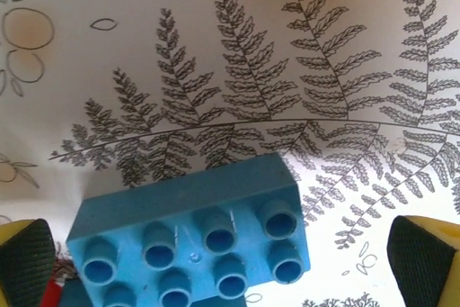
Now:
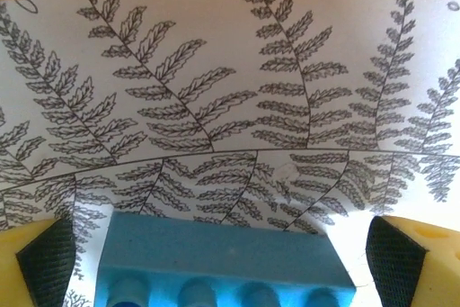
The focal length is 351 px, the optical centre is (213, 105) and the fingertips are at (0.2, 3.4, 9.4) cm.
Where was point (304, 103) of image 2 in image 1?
[423, 89]
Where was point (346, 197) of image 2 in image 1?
[436, 174]
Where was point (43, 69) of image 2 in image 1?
[239, 30]
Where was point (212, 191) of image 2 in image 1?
[337, 154]
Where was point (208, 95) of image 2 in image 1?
[356, 72]
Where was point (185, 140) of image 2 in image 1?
[329, 107]
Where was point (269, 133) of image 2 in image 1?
[392, 110]
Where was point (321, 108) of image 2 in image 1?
[435, 95]
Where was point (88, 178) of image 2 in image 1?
[244, 129]
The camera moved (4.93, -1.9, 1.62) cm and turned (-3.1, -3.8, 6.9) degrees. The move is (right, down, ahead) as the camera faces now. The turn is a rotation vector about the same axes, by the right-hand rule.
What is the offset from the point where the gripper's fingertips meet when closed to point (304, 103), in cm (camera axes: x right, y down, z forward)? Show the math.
In image 1: (423, 89)
Lens distortion: small
With the camera's turn undone = (423, 89) rotated by (3.1, 3.8, -6.9) degrees = (452, 41)
Disparity in x = 452 - 304 = 148 px
Pixels from centre = 452 - 213 = 239 px
Depth = (focal length × move right - pixels from centre × move ahead) / disparity = (351 × 4.93 - 239 × 1.62) / 148 = (1730.43 - 387.18) / 148 = 1343.25 / 148 = 9.1 cm
Right of the camera = (x - centre x) × depth / focal length = (304 - 213) × 9.1 / 351 = 2.4 cm
Down from the camera = (y - centre y) × depth / focal length = (103 - 105) × 9.1 / 351 = -0.1 cm
From the fingertips = (right, down, depth) - fingertips = (2.4, -0.1, 9.1) - (0.2, 3.4, 9.4) = (2.2, -3.5, -0.3) cm
If I closed now, would that point be between the fingertips? no
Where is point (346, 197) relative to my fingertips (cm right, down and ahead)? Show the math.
In image 1: (436, 174)
Lens distortion: small
With the camera's turn undone = (436, 174) rotated by (3.1, 3.8, -6.9) degrees = (474, 128)
Disparity in x = 474 - 346 = 128 px
Pixels from centre = 474 - 213 = 261 px
Depth = (focal length × move right - pixels from centre × move ahead) / disparity = (351 × 4.93 - 261 × 1.62) / 128 = (1730.43 - 422.82) / 128 = 1307.61 / 128 = 10.2 cm
Right of the camera = (x - centre x) × depth / focal length = (346 - 213) × 10.2 / 351 = 3.9 cm
Down from the camera = (y - centre y) × depth / focal length = (197 - 105) × 10.2 / 351 = 2.7 cm
From the fingertips = (right, down, depth) - fingertips = (3.9, 2.7, 10.2) - (0.2, 3.4, 9.4) = (3.7, -0.7, 0.8) cm
If I closed now, would that point be between the fingertips? maybe
